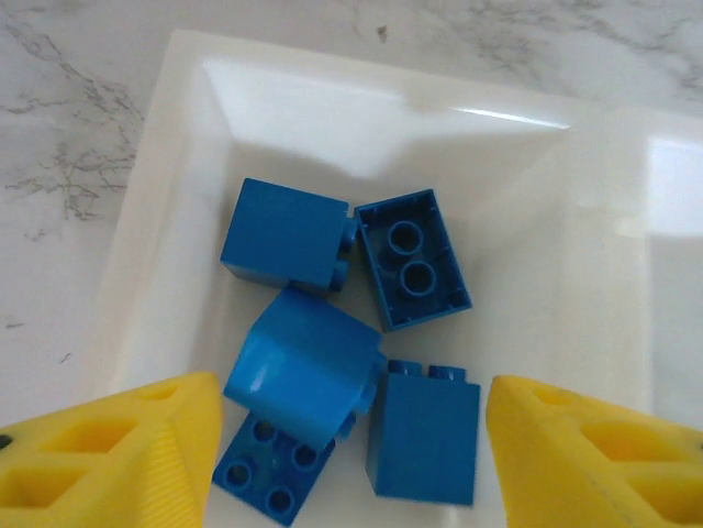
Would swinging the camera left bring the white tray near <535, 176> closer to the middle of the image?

no

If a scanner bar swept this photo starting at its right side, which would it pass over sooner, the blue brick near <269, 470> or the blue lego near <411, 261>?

the blue lego

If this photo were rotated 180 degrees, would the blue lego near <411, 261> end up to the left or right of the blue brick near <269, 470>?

left

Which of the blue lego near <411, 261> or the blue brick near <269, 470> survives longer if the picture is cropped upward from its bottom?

the blue lego

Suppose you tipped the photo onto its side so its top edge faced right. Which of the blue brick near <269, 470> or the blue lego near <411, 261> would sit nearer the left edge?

the blue brick

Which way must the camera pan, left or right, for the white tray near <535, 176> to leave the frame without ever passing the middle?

left

